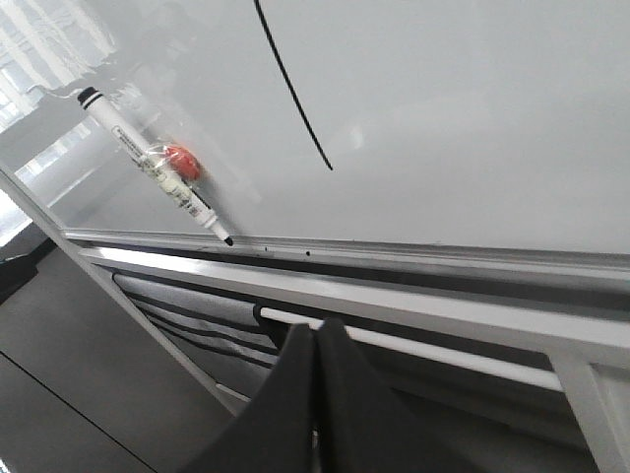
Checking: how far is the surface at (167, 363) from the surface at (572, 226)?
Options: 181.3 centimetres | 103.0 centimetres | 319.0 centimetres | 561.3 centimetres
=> 103.0 centimetres
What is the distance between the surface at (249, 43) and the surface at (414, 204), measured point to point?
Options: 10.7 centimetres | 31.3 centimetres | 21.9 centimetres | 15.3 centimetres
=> 10.7 centimetres
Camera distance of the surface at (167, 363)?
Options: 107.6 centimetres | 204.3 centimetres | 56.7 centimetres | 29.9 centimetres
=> 107.6 centimetres
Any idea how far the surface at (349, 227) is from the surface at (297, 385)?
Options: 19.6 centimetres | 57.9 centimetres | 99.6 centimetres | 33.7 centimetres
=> 19.6 centimetres
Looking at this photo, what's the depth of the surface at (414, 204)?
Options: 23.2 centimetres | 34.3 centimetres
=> 23.2 centimetres
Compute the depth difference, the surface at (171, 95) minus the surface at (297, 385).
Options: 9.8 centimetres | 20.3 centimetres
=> 20.3 centimetres
